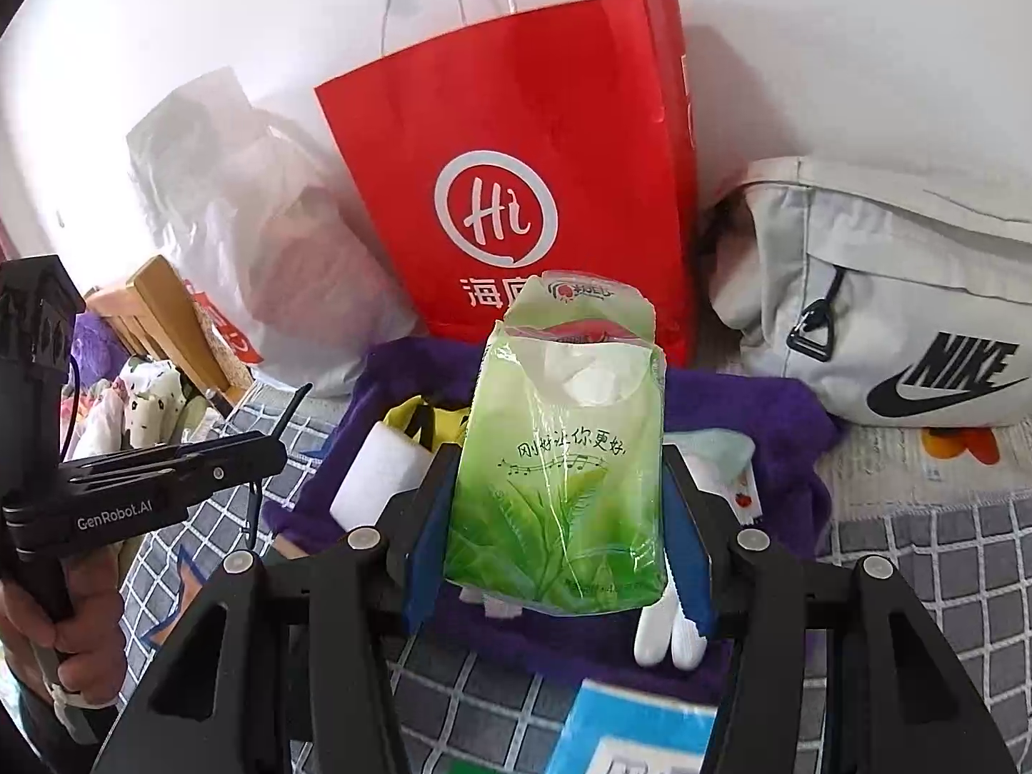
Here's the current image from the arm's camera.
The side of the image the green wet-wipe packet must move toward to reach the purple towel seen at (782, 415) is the right.
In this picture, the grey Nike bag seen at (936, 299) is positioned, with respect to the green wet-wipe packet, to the right.
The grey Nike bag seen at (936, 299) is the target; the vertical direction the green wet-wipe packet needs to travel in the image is up.
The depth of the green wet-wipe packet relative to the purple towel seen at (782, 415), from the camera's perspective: closer.
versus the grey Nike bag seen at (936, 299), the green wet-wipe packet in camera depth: closer
